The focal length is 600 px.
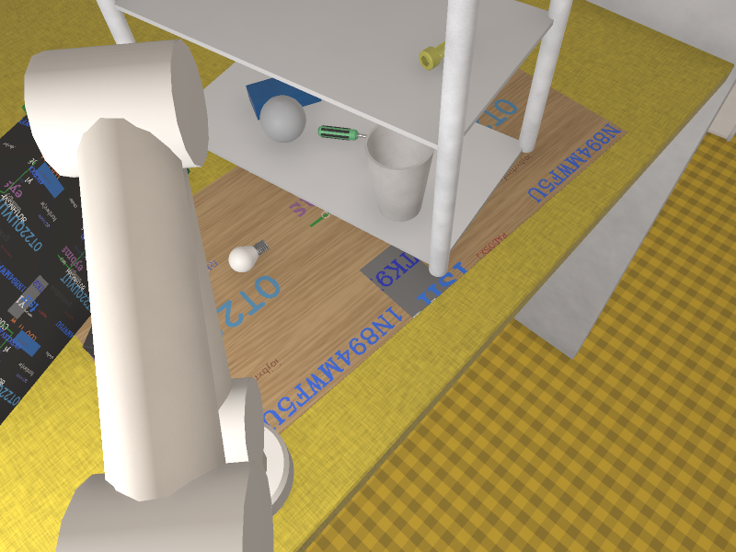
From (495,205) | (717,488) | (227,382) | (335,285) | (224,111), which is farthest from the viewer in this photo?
(717,488)

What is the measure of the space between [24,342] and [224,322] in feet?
0.614

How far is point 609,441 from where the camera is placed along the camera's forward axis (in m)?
1.477

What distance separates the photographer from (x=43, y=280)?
0.563 metres

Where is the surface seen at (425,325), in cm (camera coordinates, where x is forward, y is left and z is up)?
(61.7, -5.9, -5.1)

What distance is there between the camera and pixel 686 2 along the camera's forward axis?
0.797 meters

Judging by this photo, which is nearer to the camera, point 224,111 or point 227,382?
point 227,382

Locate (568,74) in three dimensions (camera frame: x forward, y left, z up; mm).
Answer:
(810, -271, 273)

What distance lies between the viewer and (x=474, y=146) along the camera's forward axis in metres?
0.739

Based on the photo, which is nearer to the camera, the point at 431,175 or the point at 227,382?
the point at 227,382

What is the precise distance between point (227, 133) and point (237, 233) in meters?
0.159

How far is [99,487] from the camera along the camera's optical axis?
253 millimetres

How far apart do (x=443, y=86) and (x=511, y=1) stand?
0.770 feet

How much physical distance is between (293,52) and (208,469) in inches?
17.17

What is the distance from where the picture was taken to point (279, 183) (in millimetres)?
722

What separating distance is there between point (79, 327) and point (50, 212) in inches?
5.65

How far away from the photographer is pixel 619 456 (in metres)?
1.456

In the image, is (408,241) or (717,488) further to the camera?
(717,488)

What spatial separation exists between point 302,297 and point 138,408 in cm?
38.7

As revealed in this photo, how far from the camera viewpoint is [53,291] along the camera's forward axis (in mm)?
580

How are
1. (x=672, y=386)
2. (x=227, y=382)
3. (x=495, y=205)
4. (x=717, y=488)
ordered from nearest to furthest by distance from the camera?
(x=227, y=382) < (x=495, y=205) < (x=717, y=488) < (x=672, y=386)

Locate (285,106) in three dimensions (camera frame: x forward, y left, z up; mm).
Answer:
(714, 98, 203)

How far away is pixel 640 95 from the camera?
78.3 cm
